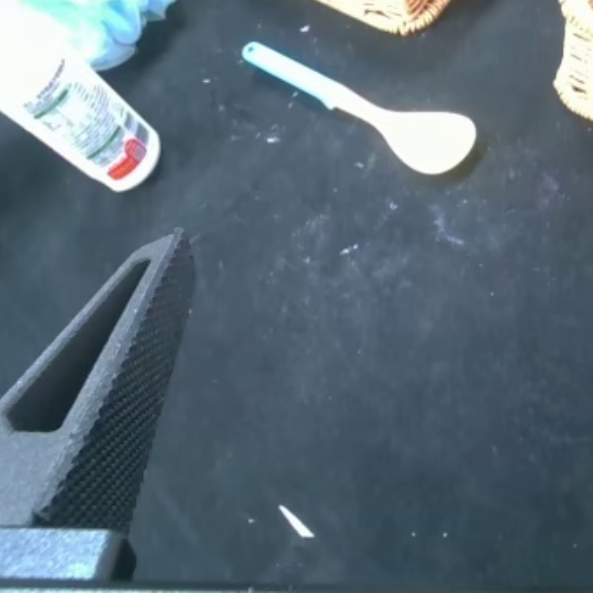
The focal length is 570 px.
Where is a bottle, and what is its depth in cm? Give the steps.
Location: (20, 69)
Edges: (6, 112), (63, 43)
Size in pixels = √((63 − 6)² + (112 − 43)²) = 89 px
Actual size ≈ 5.0 cm
Distance from the camera = focal length × actual size / size in pixels = 570 × 5.0 / 89 = 32.0 cm
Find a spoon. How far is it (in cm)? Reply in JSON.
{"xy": [432, 137], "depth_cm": 33.4}
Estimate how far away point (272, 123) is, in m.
0.380
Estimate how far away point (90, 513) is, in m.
0.079
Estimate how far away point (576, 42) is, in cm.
28.4
